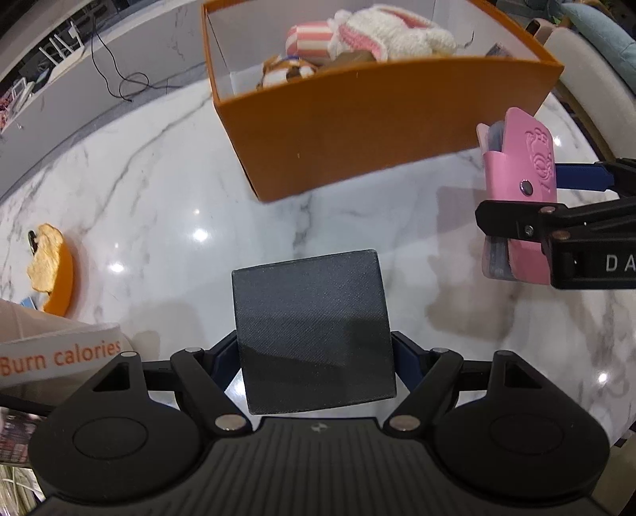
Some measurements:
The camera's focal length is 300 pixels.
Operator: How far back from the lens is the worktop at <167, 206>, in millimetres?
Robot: Roughly 254mm.
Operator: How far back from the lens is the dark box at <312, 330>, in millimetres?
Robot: Roughly 121mm.
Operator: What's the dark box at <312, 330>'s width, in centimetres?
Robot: The dark box at <312, 330>: about 6.4cm.
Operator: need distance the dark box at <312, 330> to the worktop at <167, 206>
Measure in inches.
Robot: About 8.3in apart.
